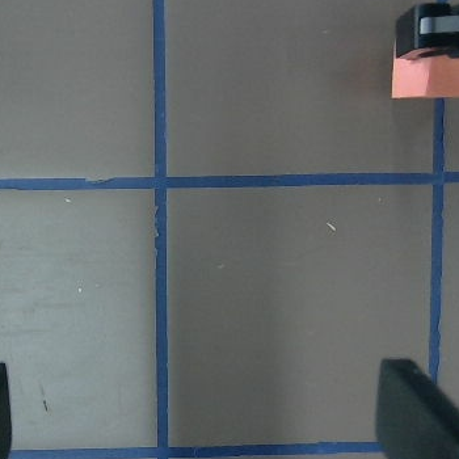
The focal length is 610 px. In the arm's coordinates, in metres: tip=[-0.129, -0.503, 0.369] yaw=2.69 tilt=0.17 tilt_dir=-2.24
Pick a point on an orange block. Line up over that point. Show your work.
Orange block: pixel (436, 76)
Spot straight below the gripper: (156, 253)
Error right in the picture ~ 0.205 m
Error up in the picture ~ 0.134 m
Picture right, in the arm's axes = (cos(yaw), sin(yaw)) = (cos(2.69), sin(2.69)) = (-0.900, 0.436)
Picture up, in the arm's axes = (-sin(yaw), cos(yaw)) = (-0.436, -0.900)
Move = error right * picture right + error up * picture up = 0.205 * (-0.900, 0.436) + 0.134 * (-0.436, -0.900) = (-0.243, -0.031) m
Goal = tip + move = (-0.129, -0.503) + (-0.243, -0.031) = (-0.372, -0.534) m
Distance to move = sqrt((-0.243)**2 + (-0.031)**2) = 0.245 m
Lined up to begin with (within 0.02 m)? 0.245 >= 0.02, so no
